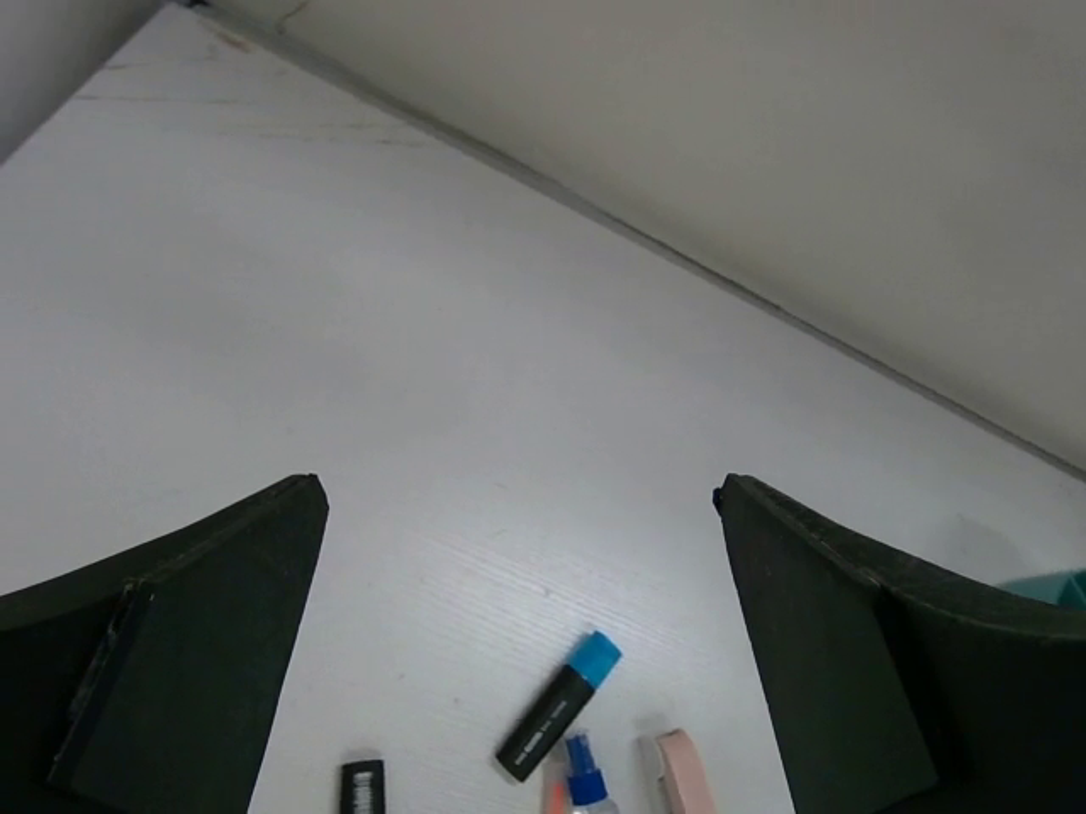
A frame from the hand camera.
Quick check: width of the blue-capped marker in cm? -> 2.7
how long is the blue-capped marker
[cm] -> 10.4
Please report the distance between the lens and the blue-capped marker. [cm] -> 44.6
